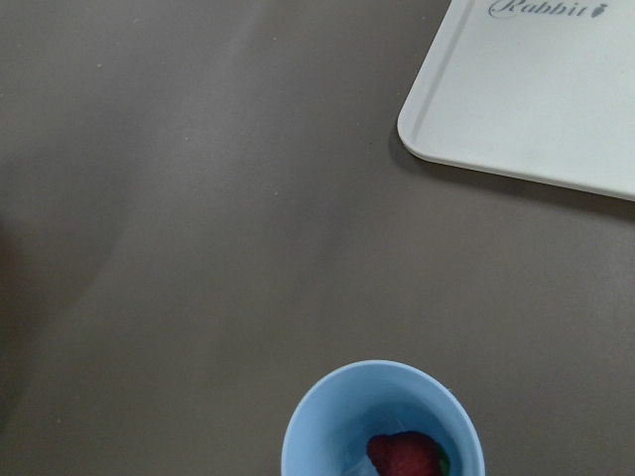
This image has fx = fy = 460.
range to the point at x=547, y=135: 31.7 cm.
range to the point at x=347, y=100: 38.1 cm.
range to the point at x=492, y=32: 37.6 cm.
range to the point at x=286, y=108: 39.4 cm.
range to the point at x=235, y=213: 35.4 cm.
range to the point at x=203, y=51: 46.1 cm.
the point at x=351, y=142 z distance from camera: 35.9 cm.
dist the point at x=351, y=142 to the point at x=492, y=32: 15.1 cm.
